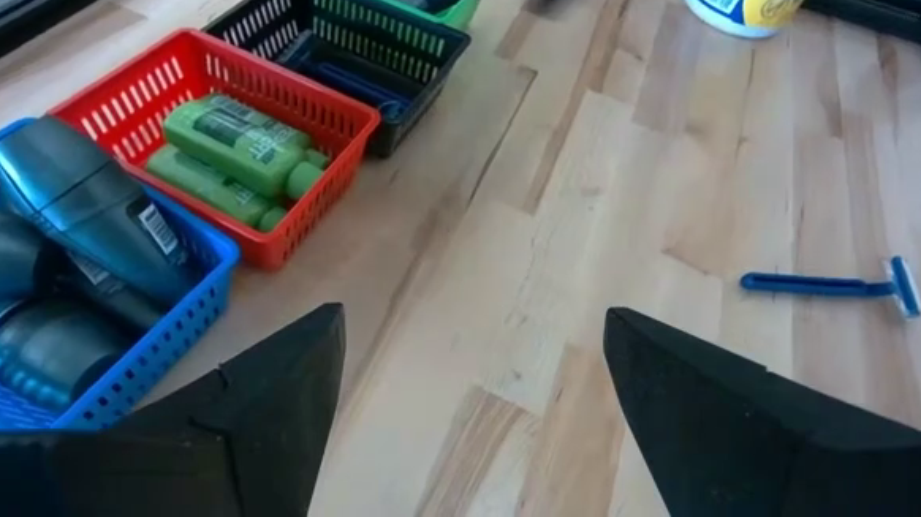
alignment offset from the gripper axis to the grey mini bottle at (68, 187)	16.8 cm left / 0.0 cm up
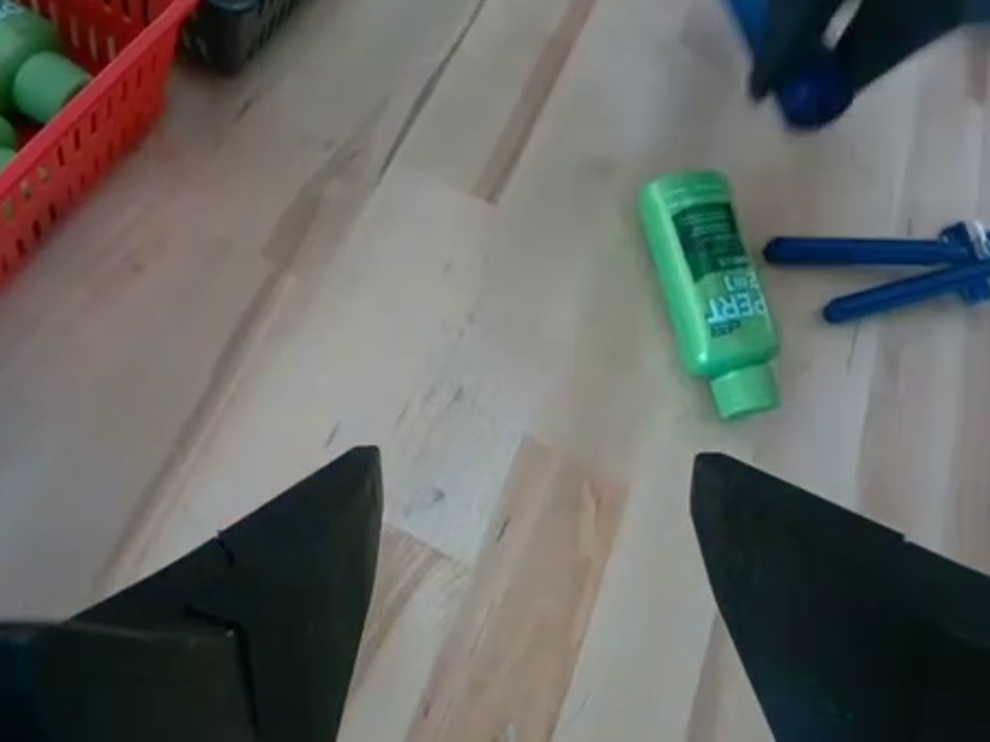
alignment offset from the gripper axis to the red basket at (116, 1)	12.6 cm left / 8.6 cm up
